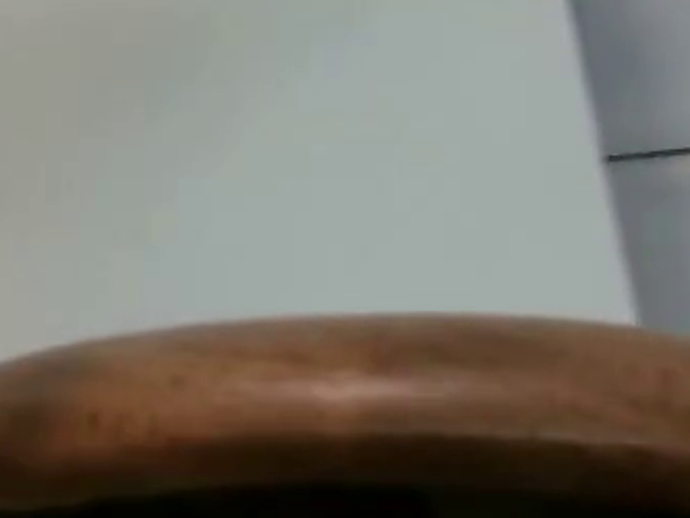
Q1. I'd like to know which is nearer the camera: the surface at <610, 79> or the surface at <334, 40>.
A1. The surface at <334, 40>

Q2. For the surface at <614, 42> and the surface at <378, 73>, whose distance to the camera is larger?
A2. The surface at <614, 42>

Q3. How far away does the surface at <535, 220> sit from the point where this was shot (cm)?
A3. 51.9 cm

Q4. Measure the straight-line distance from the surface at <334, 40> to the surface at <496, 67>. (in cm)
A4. 8.4 cm

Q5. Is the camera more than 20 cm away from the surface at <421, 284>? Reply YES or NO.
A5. YES

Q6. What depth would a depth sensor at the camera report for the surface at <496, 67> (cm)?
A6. 50.4 cm

